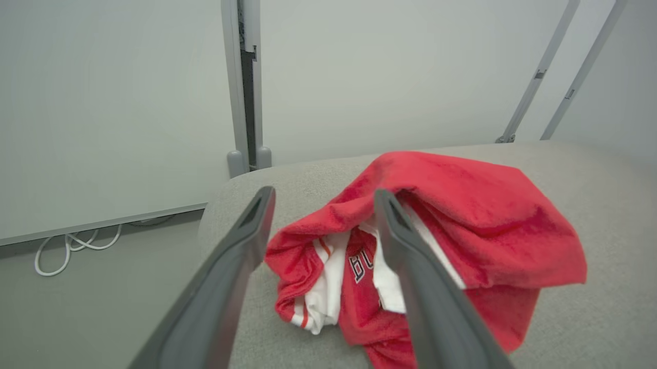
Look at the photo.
[INFO] point column 470, row 214 depth: 150 millimeters
[INFO] estimated depth of point column 522, row 131: 1047 millimeters
[INFO] nearer the camera, point column 468, row 65 or point column 270, row 83: point column 270, row 83
[INFO] farther from lens, point column 308, row 13 or point column 311, row 113: point column 311, row 113
[INFO] point column 216, row 31 camera distance: 520 millimeters
[INFO] true distance point column 216, row 31 to point column 522, row 131: 1197 millimeters
